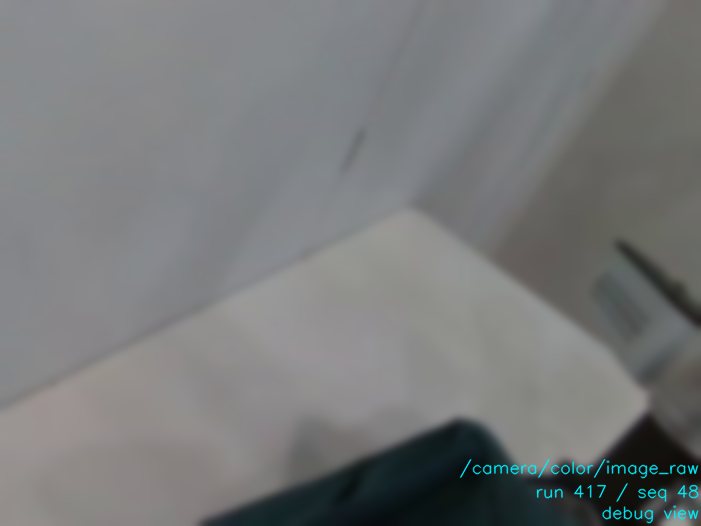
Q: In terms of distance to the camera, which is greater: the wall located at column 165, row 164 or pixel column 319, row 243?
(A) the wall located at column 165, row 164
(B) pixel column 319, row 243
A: B
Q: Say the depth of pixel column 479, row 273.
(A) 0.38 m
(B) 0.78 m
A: B
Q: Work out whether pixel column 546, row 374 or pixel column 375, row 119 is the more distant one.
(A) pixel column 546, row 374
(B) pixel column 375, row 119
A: A
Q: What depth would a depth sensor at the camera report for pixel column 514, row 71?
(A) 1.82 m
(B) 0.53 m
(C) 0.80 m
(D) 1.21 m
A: C
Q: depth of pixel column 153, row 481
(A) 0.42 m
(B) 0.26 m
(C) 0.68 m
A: A
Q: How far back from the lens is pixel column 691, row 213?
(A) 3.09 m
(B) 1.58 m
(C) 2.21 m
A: B
